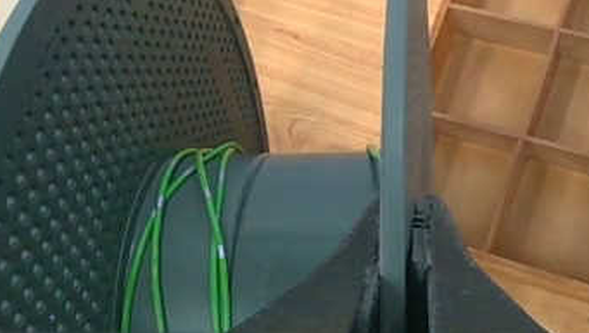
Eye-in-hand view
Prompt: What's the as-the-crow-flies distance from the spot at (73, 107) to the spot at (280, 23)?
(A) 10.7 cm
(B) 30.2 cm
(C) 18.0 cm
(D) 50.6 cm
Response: D

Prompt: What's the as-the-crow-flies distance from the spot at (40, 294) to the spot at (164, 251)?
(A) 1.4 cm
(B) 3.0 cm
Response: B

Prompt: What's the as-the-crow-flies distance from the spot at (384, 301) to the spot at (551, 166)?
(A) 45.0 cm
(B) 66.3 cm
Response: A

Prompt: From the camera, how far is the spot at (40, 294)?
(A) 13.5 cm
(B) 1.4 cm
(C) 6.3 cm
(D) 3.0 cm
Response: A

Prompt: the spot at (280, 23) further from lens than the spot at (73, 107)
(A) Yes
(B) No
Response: A

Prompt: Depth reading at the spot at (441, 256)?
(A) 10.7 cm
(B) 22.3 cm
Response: A

